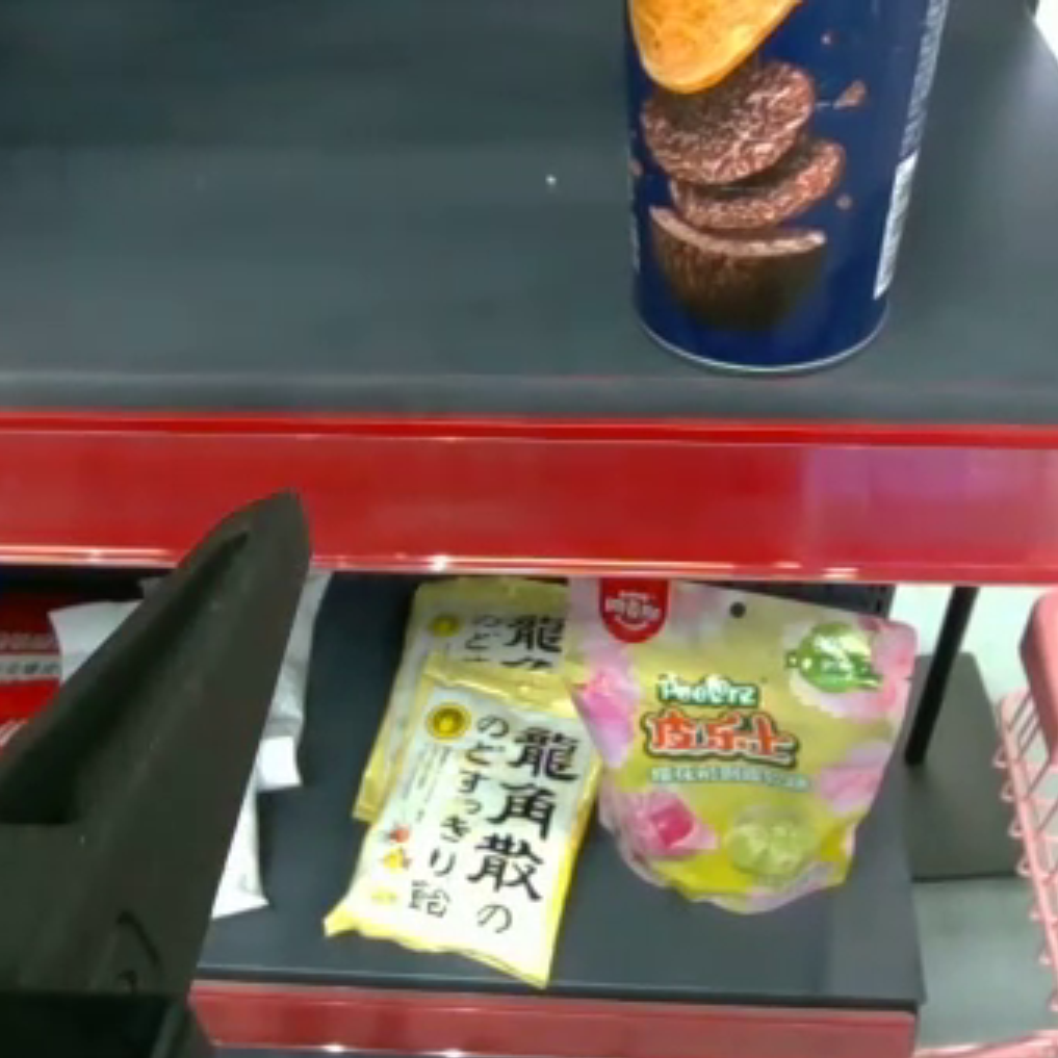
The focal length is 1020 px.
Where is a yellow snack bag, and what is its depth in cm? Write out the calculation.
Pixel: (741, 688)
Opposite edges: (585, 721), (882, 778)
Size in pixels = √((882 - 585)² + (778 - 721)²) = 302 px
Real size ≈ 15.7 cm
Distance from the camera = focal length · real size / size in pixels = 1020 · 15.7 / 302 = 53.0 cm
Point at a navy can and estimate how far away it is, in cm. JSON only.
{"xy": [778, 82], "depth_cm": 20.6}
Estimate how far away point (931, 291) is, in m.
0.284
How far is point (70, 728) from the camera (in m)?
0.084
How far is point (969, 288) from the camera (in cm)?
28.5
